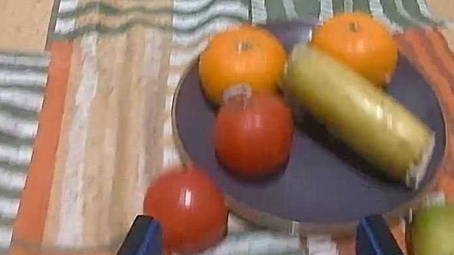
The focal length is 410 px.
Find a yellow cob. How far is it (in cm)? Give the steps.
Position in the image: (360, 114)
Endpoints: (289, 61), (427, 165)
Span in the image = sqrt((427 - 289)**2 + (165 - 61)**2) = 173 px
True span ~ 10.7 cm
Distance from the camera = focal length * true span / span in the image = 410 * 10.7 / 173 = 25.4 cm
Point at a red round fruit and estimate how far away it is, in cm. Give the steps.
Position in the image: (253, 133)
Endpoints: (253, 93), (253, 181)
Span in the image = 181 - 93 = 88 px
True span ~ 5.3 cm
Distance from the camera = focal length * true span / span in the image = 410 * 5.3 / 88 = 24.7 cm
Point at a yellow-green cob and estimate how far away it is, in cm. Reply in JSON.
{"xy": [442, 248], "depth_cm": 19.1}
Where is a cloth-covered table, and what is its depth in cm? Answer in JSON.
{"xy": [103, 4], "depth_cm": 33.9}
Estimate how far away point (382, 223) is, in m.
0.107
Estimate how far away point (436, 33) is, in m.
0.365
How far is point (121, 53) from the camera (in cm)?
31.8
